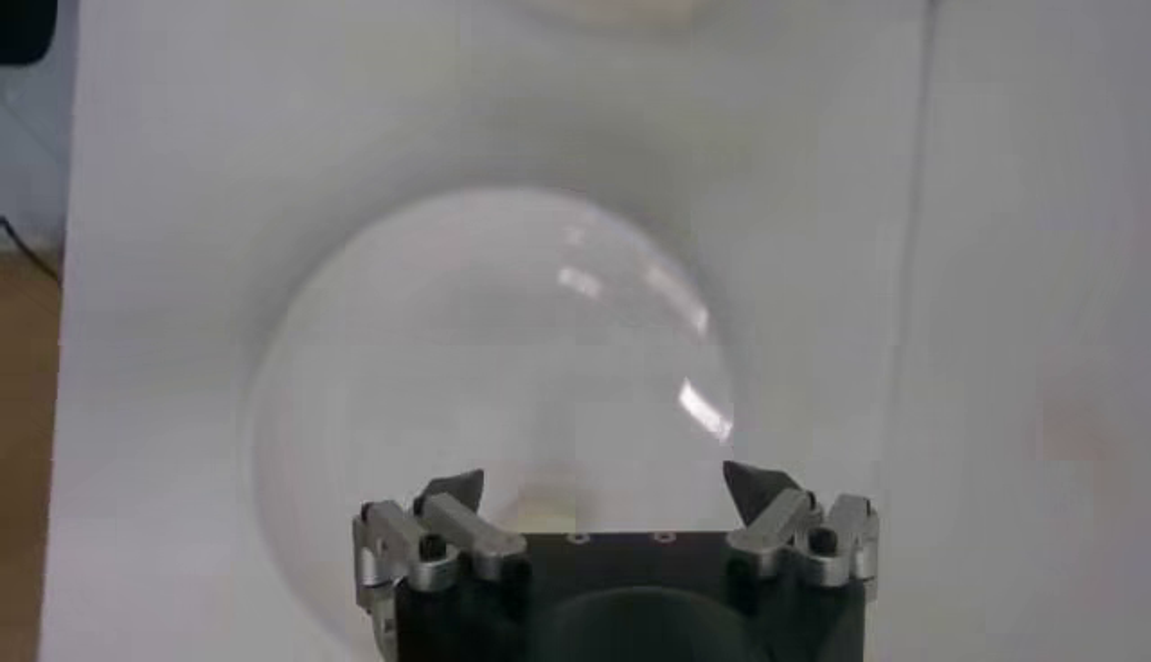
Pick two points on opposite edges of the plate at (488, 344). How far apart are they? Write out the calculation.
Actual size ~ 30.3 cm
Edges: (252, 460), (712, 323)
Size in pixels = sqrt((712 - 252)**2 + (460 - 323)**2) = 480 px
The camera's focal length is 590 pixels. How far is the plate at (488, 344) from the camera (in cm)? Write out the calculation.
Distance = focal length * actual size / size in pixels = 590 * 30.3 / 480 = 37.2 cm
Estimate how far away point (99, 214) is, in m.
0.319
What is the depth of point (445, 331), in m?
0.379
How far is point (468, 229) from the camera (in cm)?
37.3
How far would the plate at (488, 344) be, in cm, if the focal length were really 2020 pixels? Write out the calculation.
Distance = focal length * actual size / size in pixels = 2020 * 30.3 / 480 = 127.5 cm
